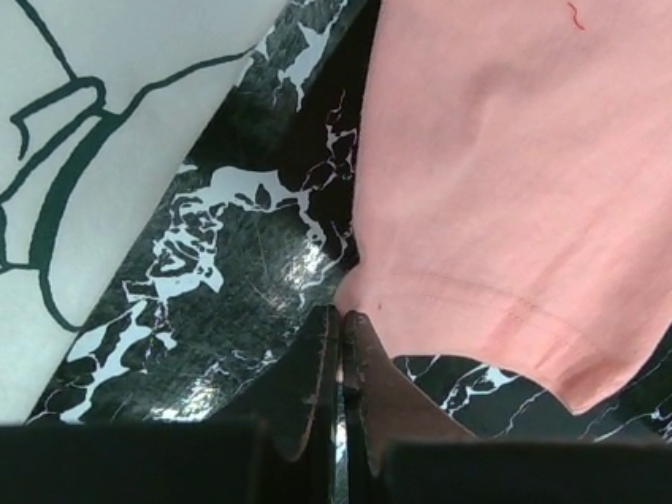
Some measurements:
Prompt: Is the point at (471,360) or is the point at (216,175) the farther one from the camera?
Response: point at (471,360)

Prompt: Which object has the greater depth, the point at (591,2) or the point at (22,37)?
Response: point at (591,2)

Prompt: From where the camera is, is the point at (504,111) the more distant one compared to the point at (653,333)? Yes or no?
Response: no

Prompt: need distance the point at (591,2) to the point at (538,186)
I need it in m. Number only.
Response: 0.058

Prompt: Quick one: depth of the point at (538,186)? I need it in m. Number only.
Response: 0.199

Prompt: I need the actual distance from the point at (504,111) to the point at (216,175), not the on-screen one. I need it in m. Number only.
Response: 0.085

